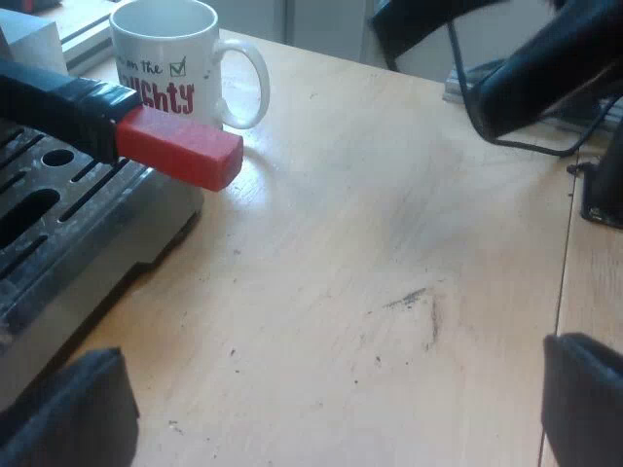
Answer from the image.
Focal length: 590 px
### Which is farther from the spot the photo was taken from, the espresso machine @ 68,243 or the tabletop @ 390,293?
The tabletop.

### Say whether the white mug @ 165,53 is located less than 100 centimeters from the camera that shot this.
Yep.

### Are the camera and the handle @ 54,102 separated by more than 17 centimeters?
Yep.

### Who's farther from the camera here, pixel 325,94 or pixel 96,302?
Pixel 325,94.

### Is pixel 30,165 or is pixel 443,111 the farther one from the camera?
Pixel 443,111.

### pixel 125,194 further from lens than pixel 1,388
Yep.

